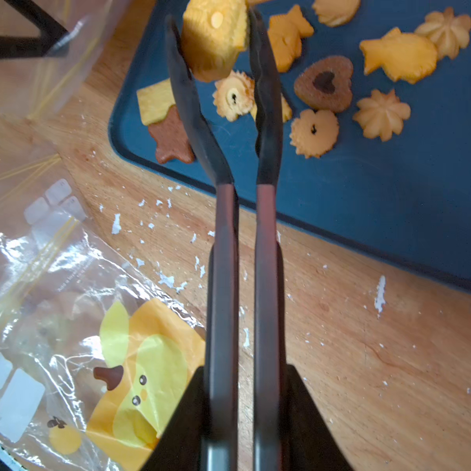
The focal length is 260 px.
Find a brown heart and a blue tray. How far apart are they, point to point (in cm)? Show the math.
Brown heart: at (324, 82), depth: about 23.9 cm
Blue tray: at (433, 200), depth: about 22.4 cm
Difference across the image: about 13.5 cm
Depth difference = 23.9 - 22.4 = 1.5 cm
Total distance = sqrt(difference across the image^2 + depth difference^2) = sqrt(13.5^2 + 1.5^2) = 13.6 cm
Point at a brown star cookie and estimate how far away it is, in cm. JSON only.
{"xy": [167, 131], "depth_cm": 24.6}
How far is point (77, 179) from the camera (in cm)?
28.1
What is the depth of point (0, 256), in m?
0.265
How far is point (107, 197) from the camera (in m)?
0.274
